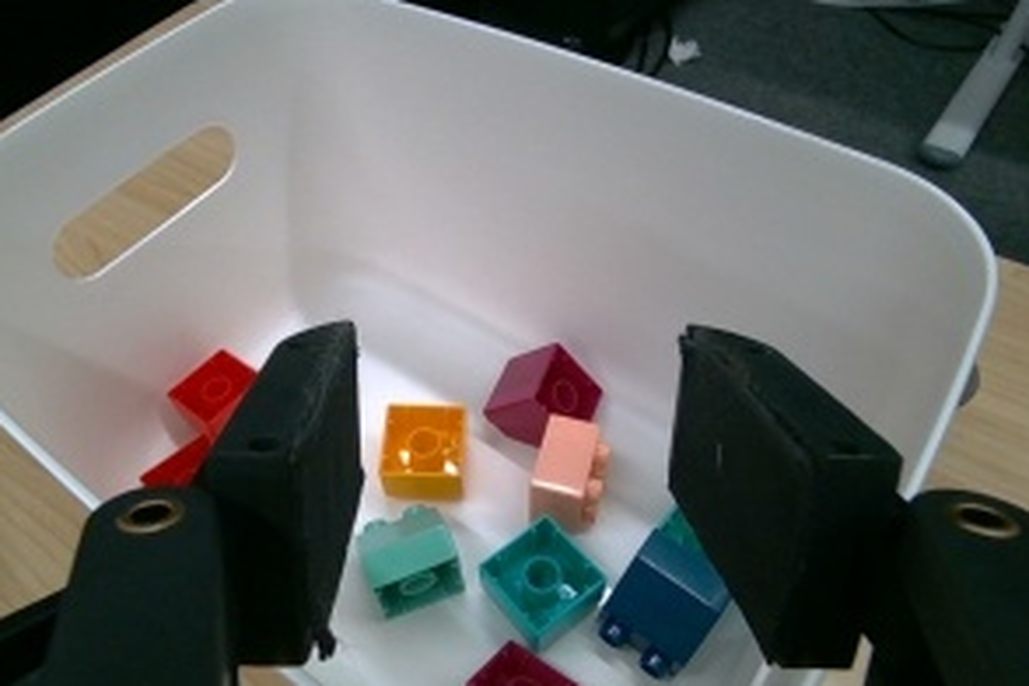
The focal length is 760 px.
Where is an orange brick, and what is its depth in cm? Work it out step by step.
Location: (425, 449)
Edge pixels: (423, 404), (423, 498)
Apparent span = 498 - 404 = 94 px
Physical span ≈ 3.7 cm
Distance = focal length × physical span / apparent span = 760 × 3.7 / 94 = 29.9 cm
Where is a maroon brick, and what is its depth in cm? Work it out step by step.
Location: (544, 390)
Edge pixels: (487, 421), (584, 372)
Apparent span = √((584 - 487)² + (421 - 372)²) = 109 px
Physical span ≈ 4.5 cm
Distance = focal length × physical span / apparent span = 760 × 4.5 / 109 = 31.4 cm
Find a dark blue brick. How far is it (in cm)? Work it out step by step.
Location: (666, 603)
Edge pixels: (626, 567), (712, 627)
Apparent span = √((712 - 626)² + (627 - 567)²) = 105 px
Physical span ≈ 3.2 cm
Distance = focal length × physical span / apparent span = 760 × 3.2 / 105 = 23.2 cm
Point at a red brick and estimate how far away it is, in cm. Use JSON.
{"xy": [211, 393], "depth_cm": 32.1}
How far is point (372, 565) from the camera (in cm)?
25.9
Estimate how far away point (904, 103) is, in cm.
146.5
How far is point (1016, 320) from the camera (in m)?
0.341
